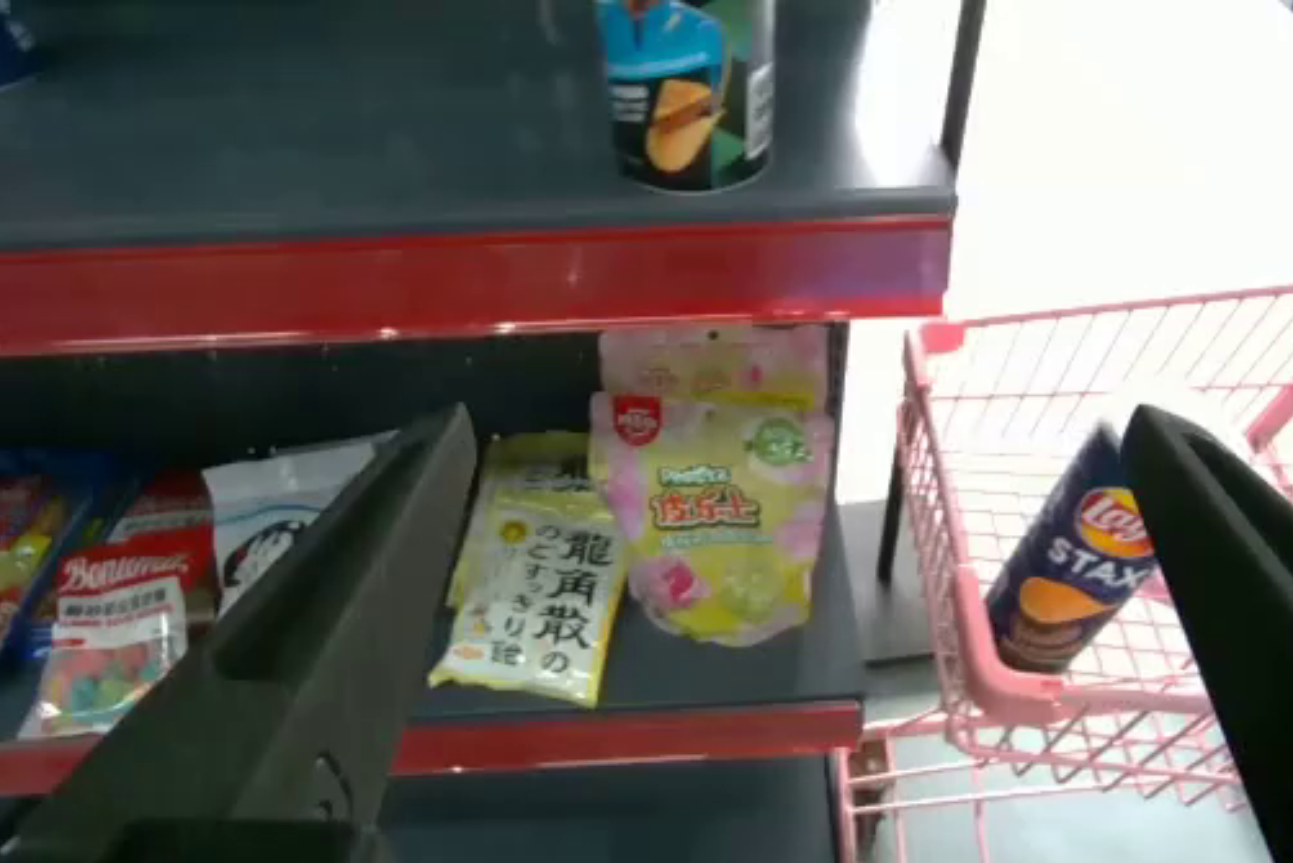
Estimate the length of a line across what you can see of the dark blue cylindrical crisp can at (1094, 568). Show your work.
True size ≈ 6.3 cm
Edge pixels: (1031, 527), (1132, 593)
Apparent size = √((1132 − 1031)² + (593 − 527)²) = 121 px
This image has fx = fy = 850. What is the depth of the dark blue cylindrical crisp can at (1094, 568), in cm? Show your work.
Depth = focal length × true size ÷ apparent size = 850 × 6.3 ÷ 121 = 44.3 cm
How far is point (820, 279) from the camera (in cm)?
33.7
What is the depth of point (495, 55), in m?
0.460
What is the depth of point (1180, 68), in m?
2.580
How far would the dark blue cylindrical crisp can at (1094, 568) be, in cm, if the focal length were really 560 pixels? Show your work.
Depth = focal length × true size ÷ apparent size = 560 × 6.3 ÷ 121 = 29.2 cm
